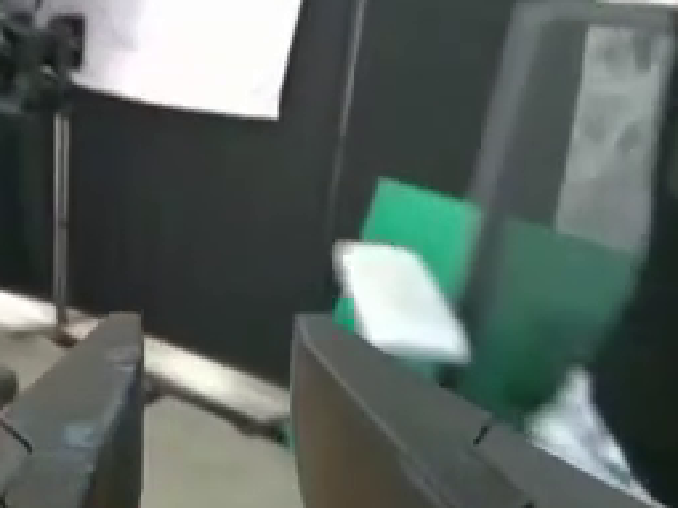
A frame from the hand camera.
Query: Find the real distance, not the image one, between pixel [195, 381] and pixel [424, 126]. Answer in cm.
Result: 98 cm
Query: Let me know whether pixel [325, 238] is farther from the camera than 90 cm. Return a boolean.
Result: true
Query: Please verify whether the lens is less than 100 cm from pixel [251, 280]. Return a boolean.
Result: false
